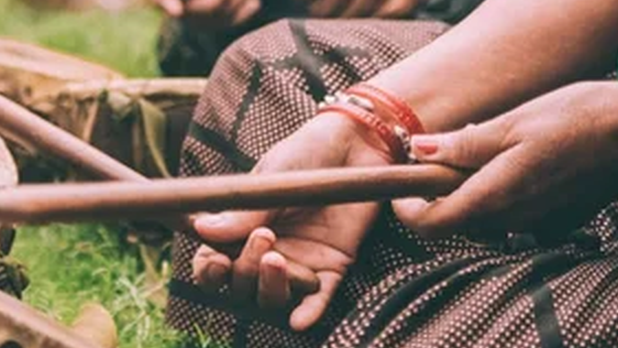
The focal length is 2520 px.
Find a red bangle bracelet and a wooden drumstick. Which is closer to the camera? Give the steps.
Red bangle bracelet: at (374, 126), depth ≈ 170.3 cm
Wooden drumstick: at (218, 192), depth ≈ 139.8 cm
Comparison: 139.8 < 170.3
Closer: wooden drumstick
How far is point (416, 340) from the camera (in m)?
1.634
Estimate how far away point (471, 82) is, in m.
1.739
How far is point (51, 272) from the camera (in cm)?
223.7
